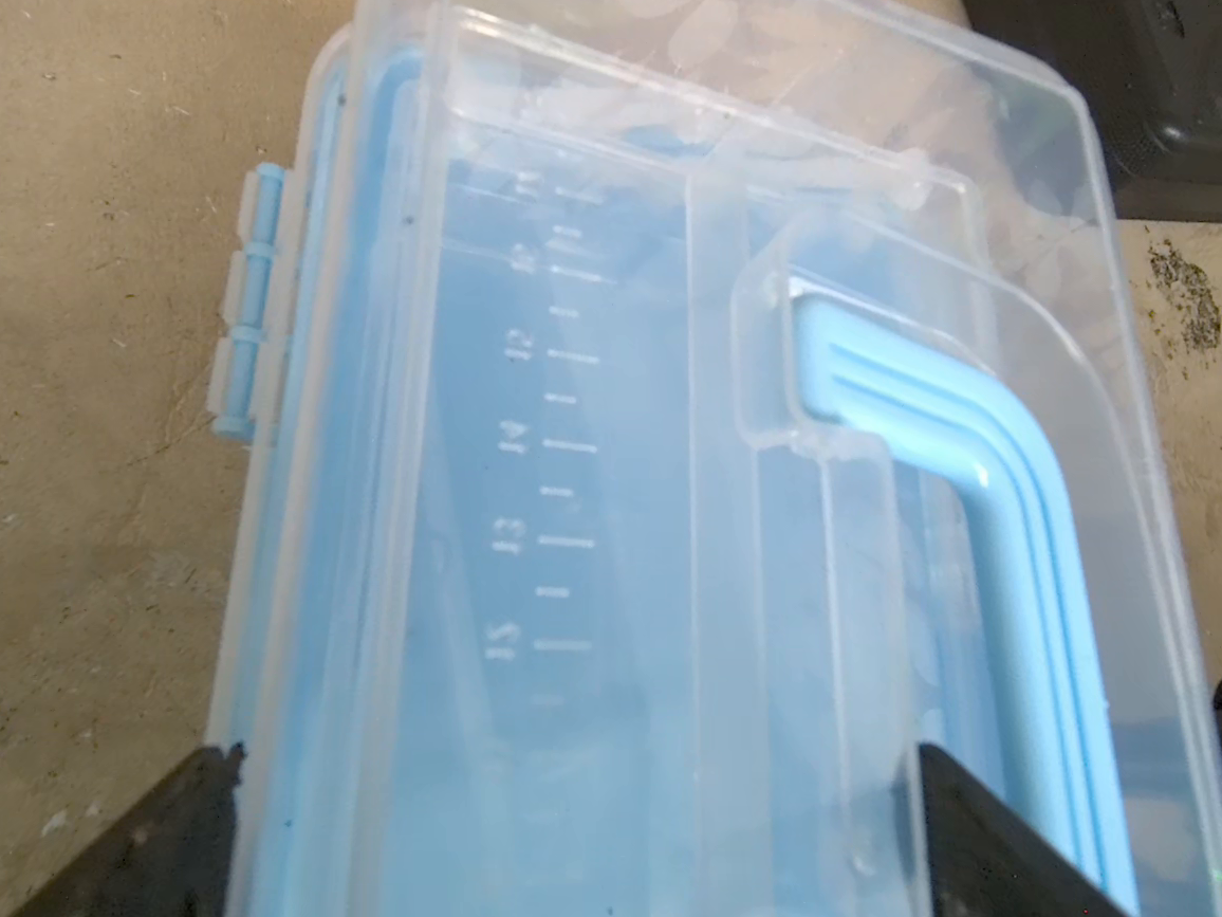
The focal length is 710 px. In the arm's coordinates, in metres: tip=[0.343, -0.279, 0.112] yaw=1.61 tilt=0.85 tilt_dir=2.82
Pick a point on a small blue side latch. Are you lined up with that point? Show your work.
Small blue side latch: pixel (234, 369)
Where the gripper would land if lowered straight down: (431, 720)
Gap right in the image: about -0.052 m
Gap up in the image: about 0.061 m
Image right, in the arm's axes = (cos(yaw), sin(yaw)) = (cos(1.61), sin(1.61)) = (-0.039, 0.999)
Image up, in the arm's axes = (-sin(yaw), cos(yaw)) = (-0.999, -0.039)
Move = gap right * image right + gap up * image up = -0.052 * (-0.039, 0.999) + 0.061 * (-0.999, -0.039) = (-0.059, -0.054) m
Target = tip + move = (0.343, -0.279) + (-0.059, -0.054) = (0.284, -0.333) m
Length of the move = sqrt((-0.059)^2 + (-0.054)^2) = 0.080 m
Lined up (within 0.02 m)? 0.080 >= 0.02, so no
